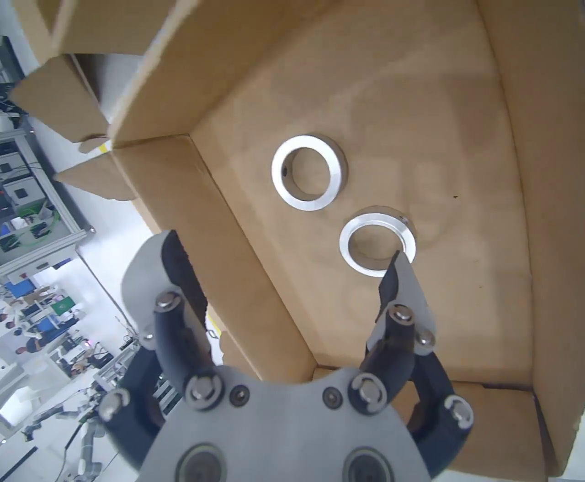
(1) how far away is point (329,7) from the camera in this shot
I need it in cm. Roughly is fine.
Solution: 10 centimetres.
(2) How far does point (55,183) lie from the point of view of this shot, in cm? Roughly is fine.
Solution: 224 centimetres.
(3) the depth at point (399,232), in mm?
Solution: 140 millimetres.
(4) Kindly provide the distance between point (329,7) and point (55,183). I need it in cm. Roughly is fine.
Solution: 338 centimetres.
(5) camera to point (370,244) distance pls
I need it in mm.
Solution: 164 millimetres.
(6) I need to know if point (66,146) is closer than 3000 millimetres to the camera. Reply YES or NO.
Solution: YES.
